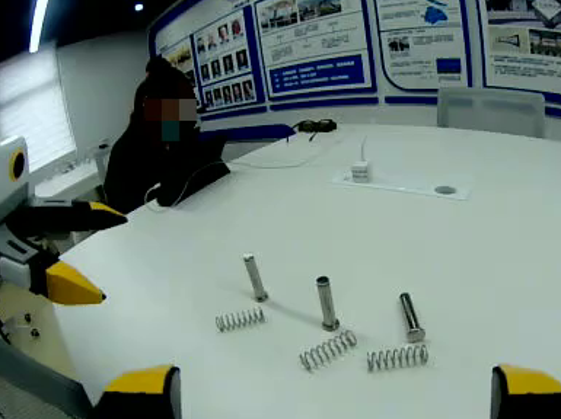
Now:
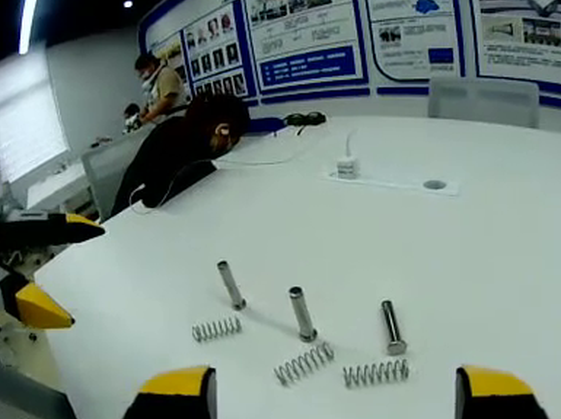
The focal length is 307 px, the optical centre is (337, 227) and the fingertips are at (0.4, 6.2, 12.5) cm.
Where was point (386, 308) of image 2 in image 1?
[403, 300]
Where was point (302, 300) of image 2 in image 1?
[328, 289]
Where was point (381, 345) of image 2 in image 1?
[400, 333]
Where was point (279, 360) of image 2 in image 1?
[303, 346]
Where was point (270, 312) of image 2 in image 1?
[292, 303]
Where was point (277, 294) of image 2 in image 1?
[299, 287]
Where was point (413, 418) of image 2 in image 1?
[433, 401]
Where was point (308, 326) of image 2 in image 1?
[331, 315]
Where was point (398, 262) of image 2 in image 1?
[413, 259]
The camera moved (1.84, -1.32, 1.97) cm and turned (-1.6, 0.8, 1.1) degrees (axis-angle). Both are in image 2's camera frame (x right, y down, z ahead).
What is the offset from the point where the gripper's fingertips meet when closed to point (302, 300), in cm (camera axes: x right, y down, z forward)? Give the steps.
In image 1: (328, 289)
Lens distortion: small
With the camera's turn undone = (328, 289) rotated by (1.6, -0.8, -1.1) degrees = (325, 280)
Shift in x = 325 − 302 = 23 px
Pixels from centre = 325 − 337 = -12 px
Depth = (focal length × move right − pixels from centre × move ahead) ÷ shift = (307 × 1.84 − (-12) × 1.97) ÷ 23 = (564.88 − (-23.64)) ÷ 23 = 588.52 ÷ 23 = 25.6 cm
Right of the camera ≈ -3.0 cm
Down from the camera ≈ 6.3 cm
Offset = (right, down, depth) − fingertips = (-3.0, 6.3, 25.6) − (0.4, 6.2, 12.5) = (-3.4, 0.1, 13.1) cm
Between the fingers? no
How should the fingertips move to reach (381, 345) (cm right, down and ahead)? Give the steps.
In image 1: (400, 333)
Lens distortion: small
With the camera's turn undone = (400, 333) rotated by (1.6, -0.8, -1.1) degrees = (397, 322)
Shift in y = 322 − 345 = -23 px
Pixels from centre = 322 − 227 = 95 px
Depth = (focal length × move down − pixels from centre × move ahead) ÷ shift = (307 × (-1.32) − 95 × 1.97) ÷ (-23) = (-405.24 − 187.15) ÷ (-23) = -592.39 ÷ (-23) = 25.8 cm
Right of the camera ≈ 3.8 cm
Down from the camera ≈ 10.6 cm
Offset = (right, down, depth) − fingertips = (3.8, 10.6, 25.8) − (0.4, 6.2, 12.5) = (3.4, 4.4, 13.3) cm
Between the fingers? no
